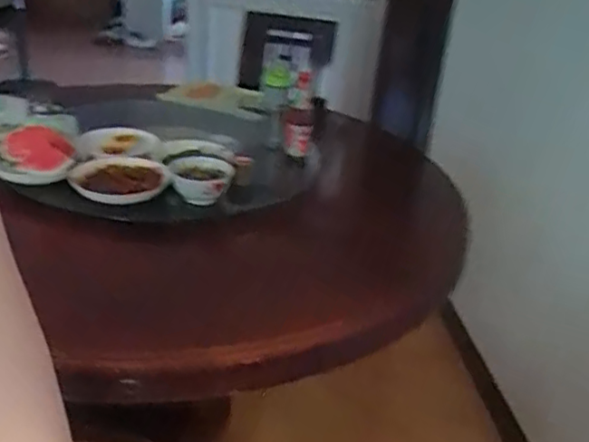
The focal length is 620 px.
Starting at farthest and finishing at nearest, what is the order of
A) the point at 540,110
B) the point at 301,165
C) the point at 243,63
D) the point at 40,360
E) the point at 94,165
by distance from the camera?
the point at 243,63 → the point at 301,165 → the point at 94,165 → the point at 540,110 → the point at 40,360

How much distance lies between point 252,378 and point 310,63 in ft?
4.084

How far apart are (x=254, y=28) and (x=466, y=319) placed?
1.146 m

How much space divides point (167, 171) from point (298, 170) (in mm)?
355

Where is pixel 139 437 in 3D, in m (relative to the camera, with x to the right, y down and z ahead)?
(-0.371, 0.516, 1.473)

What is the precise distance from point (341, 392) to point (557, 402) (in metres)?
0.539

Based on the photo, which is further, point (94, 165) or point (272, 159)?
point (272, 159)

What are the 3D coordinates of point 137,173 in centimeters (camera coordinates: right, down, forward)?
(-31.4, -9.5, 123.4)

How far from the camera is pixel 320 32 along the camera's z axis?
1.837m

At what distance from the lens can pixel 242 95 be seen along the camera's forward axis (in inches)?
72.17

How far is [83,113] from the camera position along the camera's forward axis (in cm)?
138.7

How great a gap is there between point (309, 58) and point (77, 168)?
943 millimetres

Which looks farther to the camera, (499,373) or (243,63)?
(243,63)

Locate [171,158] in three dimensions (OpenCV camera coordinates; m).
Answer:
(-0.247, -0.125, 1.241)

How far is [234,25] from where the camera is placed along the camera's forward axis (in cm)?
227.3

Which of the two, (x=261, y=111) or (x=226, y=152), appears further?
(x=261, y=111)

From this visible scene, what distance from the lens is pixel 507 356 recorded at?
1.615 m

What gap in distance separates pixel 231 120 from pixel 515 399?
1062 mm

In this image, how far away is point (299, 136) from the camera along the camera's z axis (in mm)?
1382

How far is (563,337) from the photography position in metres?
1.334

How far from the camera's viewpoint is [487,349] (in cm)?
170.8

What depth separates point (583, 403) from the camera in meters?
1.433

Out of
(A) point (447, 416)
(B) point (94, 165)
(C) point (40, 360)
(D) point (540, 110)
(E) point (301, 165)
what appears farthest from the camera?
(A) point (447, 416)
